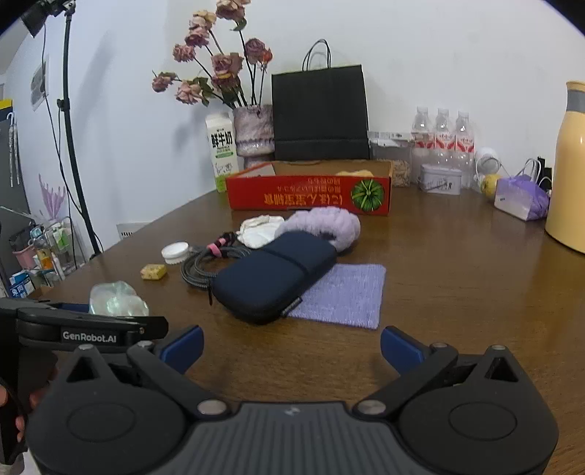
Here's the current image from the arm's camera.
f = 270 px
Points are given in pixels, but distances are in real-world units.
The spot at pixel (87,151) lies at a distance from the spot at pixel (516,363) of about 163.8 centimeters.
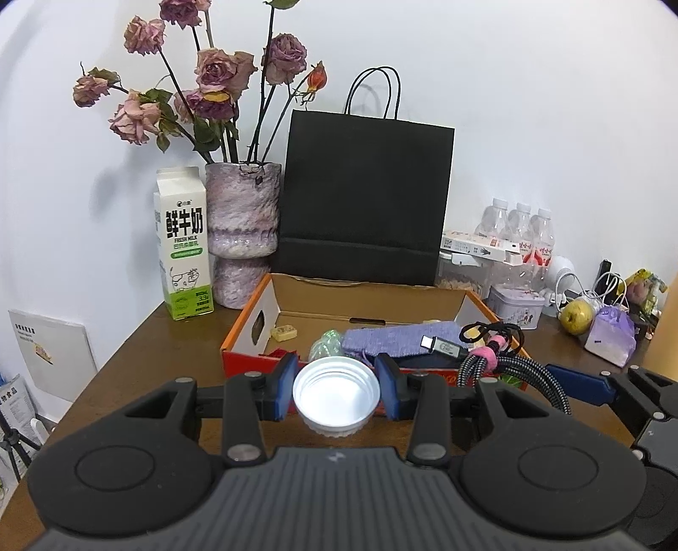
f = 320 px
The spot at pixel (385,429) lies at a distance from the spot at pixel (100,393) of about 32.3 centimeters.
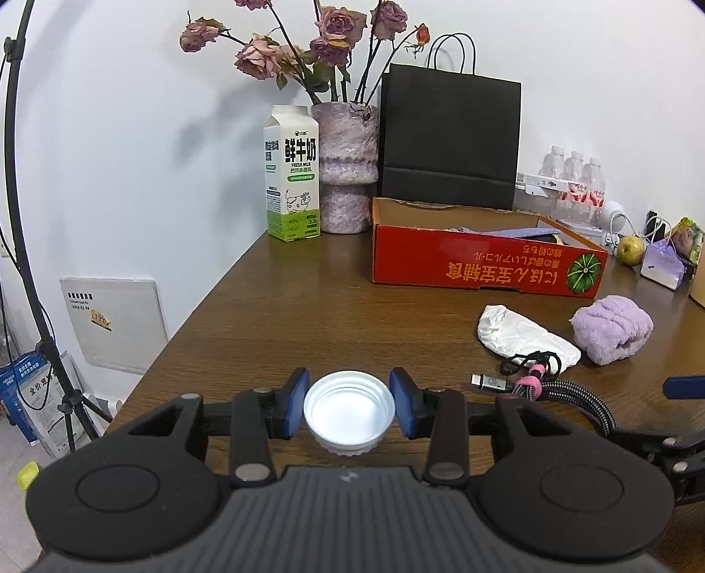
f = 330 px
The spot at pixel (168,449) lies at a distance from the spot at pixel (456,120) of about 60.7 centimeters.
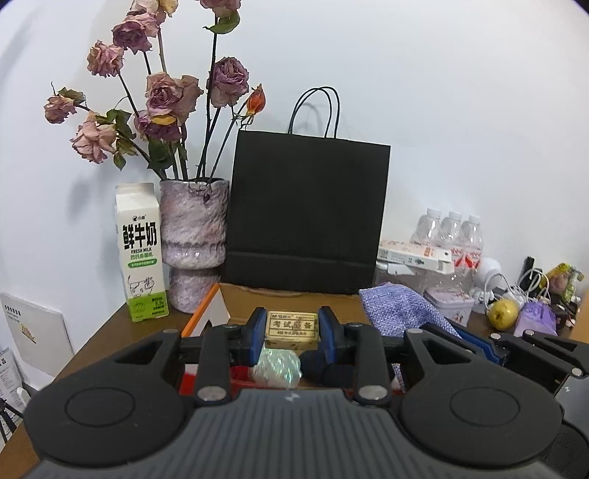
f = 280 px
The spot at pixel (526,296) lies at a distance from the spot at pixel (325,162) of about 61.5 centimeters.
